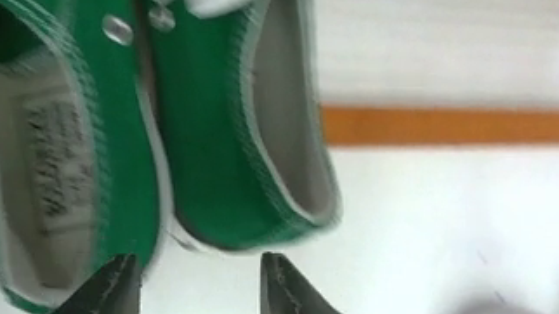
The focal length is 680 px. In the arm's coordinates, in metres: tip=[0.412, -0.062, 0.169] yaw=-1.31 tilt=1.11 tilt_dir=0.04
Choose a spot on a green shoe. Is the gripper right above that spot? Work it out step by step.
Green shoe: at (231, 26)
Going straight down, the gripper lands at: (58, 294)
Gap right in the image: about 0.036 m
Gap up in the image: about 0.088 m
Image right, in the arm's axes = (cos(yaw), sin(yaw)) = (cos(-1.31), sin(-1.31)) = (0.258, -0.966)
Image up, in the arm's axes = (-sin(yaw), cos(yaw)) = (0.966, 0.258)
Move = gap right * image right + gap up * image up = 0.036 * (0.258, -0.966) + 0.088 * (0.966, 0.258) = (0.094, -0.012) m
Goal = tip + move = (0.412, -0.062) + (0.094, -0.012) = (0.506, -0.074) m
Distance to move = sqrt(0.094^2 + (-0.012)^2) = 0.095 m
Lined up (within 0.02 m)? 0.095 >= 0.02, so no
